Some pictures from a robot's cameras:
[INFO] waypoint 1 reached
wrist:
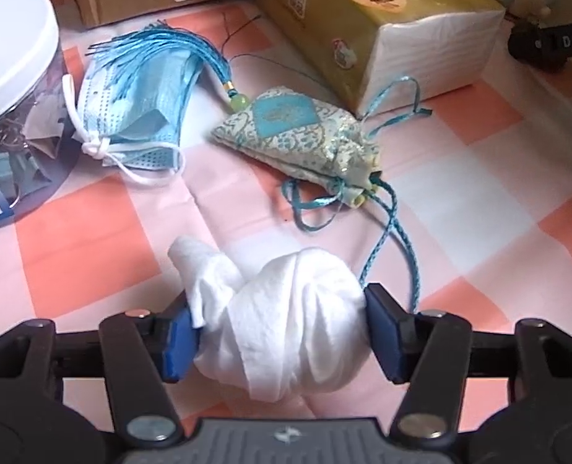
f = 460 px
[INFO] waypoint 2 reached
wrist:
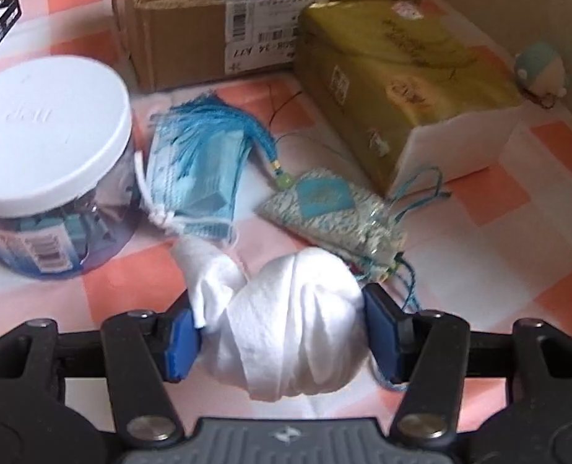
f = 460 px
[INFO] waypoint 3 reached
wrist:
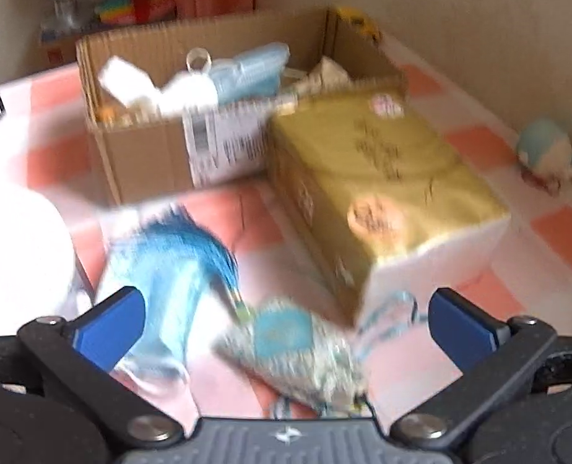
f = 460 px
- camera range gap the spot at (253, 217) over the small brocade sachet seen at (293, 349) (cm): 8.3
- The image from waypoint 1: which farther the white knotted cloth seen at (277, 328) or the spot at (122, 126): spot at (122, 126)
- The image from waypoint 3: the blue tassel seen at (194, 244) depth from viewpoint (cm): 25.3
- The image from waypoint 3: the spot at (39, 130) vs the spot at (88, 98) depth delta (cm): 9.2
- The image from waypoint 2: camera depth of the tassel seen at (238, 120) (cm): 26.1
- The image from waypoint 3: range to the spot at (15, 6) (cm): 95.0
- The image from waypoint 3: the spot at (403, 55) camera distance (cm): 47.1
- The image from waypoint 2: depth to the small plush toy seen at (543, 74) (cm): 33.6
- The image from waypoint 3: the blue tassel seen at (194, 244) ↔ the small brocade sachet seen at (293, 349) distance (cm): 8.1
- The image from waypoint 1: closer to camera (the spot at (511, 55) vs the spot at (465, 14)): spot at (465, 14)
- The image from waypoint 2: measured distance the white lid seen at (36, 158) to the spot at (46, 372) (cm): 12.8
